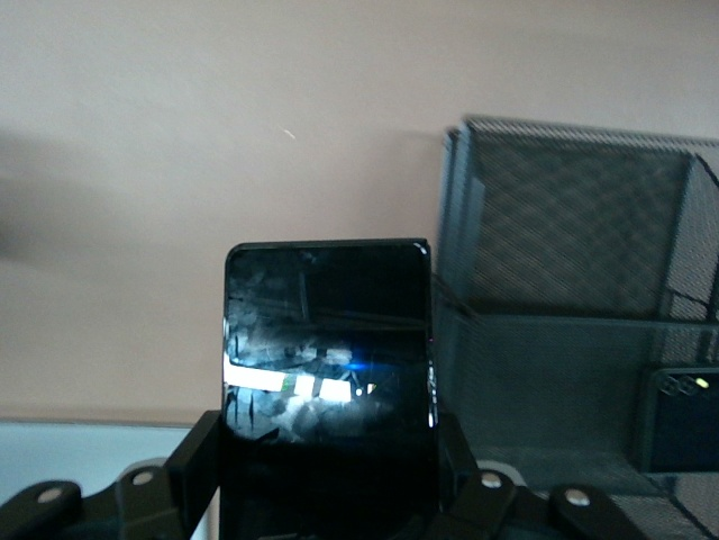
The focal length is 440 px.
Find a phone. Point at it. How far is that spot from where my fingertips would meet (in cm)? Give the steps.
Where the fingertips would meet: pixel (333, 430), depth ≈ 16.4 cm
Phone: pixel (330, 404), depth ≈ 14.2 cm
Forward = object depth - fingertip depth = 14.2 - 16.4 = -2.2 cm
Right of the fingertips ≈ 0.1 cm
Down from the fingertips ≈ -1.7 cm
Straight-line distance = √(forward² + right² + down²) = √((-2.2)² + 0.1² + (-1.7)²) = 2.8 cm
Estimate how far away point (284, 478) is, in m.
0.140
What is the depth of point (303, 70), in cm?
38.8
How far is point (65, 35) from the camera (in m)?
0.372
